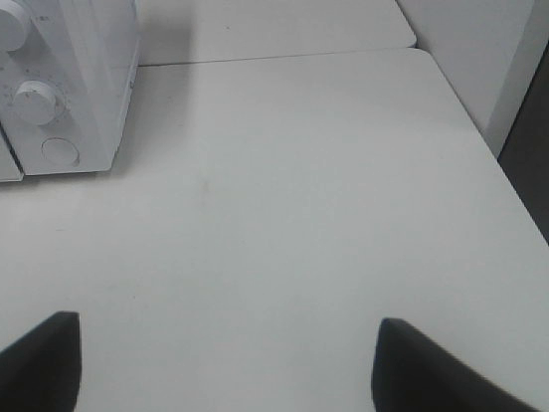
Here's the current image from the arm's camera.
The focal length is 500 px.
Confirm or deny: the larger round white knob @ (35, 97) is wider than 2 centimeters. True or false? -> True
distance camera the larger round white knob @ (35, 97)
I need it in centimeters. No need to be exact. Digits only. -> 44
